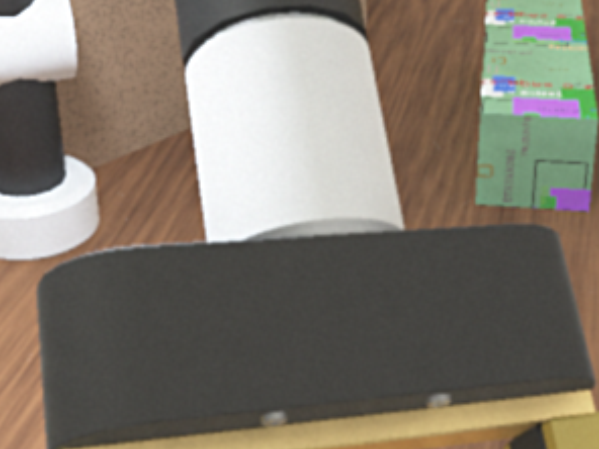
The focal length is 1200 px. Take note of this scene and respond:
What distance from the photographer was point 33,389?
60.0 centimetres

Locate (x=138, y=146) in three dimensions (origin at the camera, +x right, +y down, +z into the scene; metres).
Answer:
(-0.108, -0.053, 0.819)

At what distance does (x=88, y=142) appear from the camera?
786 millimetres

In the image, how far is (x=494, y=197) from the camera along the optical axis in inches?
29.15

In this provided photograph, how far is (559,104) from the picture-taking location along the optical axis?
2.361ft

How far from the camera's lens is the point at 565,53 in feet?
2.585

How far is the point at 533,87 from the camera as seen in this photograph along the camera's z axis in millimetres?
741

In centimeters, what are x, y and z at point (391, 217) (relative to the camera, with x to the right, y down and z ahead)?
(2.0, -0.2, 25.6)

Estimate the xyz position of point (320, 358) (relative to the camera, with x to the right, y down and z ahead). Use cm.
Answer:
(0.4, 2.6, 23.5)

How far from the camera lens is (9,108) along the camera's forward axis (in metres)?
0.665

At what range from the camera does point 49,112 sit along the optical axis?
2.228 ft

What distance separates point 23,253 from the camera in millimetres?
693
